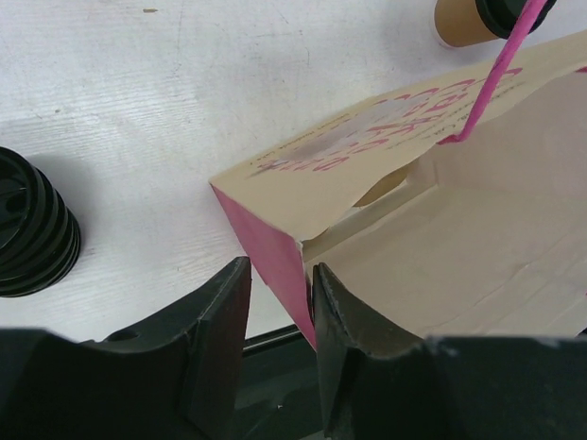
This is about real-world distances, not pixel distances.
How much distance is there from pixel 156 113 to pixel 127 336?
325 millimetres

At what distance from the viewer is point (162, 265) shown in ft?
1.24

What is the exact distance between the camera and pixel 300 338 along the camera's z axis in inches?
17.39

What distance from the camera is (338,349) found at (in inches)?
2.50

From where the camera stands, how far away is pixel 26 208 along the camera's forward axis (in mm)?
245

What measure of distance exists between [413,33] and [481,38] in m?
0.08

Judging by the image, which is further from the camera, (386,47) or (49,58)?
(386,47)

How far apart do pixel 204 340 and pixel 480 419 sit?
5.8cm

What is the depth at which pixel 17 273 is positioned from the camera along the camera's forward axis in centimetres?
26.0

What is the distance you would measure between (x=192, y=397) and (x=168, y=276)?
338mm

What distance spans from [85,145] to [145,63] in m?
0.09

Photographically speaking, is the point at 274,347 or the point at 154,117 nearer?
the point at 154,117

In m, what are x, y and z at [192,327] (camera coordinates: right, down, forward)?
(-0.022, 0.023, 0.079)

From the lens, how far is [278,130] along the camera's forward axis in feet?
1.30

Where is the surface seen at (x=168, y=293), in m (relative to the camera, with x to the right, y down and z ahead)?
(-0.130, 0.076, 0.384)

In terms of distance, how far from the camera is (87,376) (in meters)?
0.04

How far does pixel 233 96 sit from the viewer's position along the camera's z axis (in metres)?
0.38

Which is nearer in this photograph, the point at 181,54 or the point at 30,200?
the point at 30,200

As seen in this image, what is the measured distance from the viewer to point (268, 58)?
0.38 meters

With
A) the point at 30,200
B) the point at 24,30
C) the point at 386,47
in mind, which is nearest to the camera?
the point at 30,200

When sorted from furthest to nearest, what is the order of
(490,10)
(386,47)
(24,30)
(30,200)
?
(386,47)
(490,10)
(24,30)
(30,200)

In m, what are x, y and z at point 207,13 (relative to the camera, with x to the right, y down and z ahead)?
(-0.083, -0.198, 0.356)
